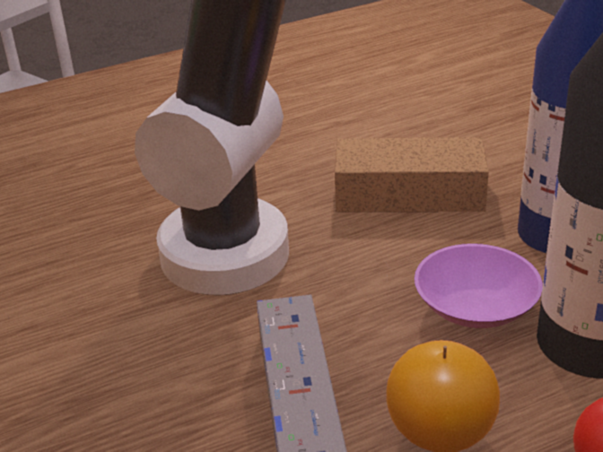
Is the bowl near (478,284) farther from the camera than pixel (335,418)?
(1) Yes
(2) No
1

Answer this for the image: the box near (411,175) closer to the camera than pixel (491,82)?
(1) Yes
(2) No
1

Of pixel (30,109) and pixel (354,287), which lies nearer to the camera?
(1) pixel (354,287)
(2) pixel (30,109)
1

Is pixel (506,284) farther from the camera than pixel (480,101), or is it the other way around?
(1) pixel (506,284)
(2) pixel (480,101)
2

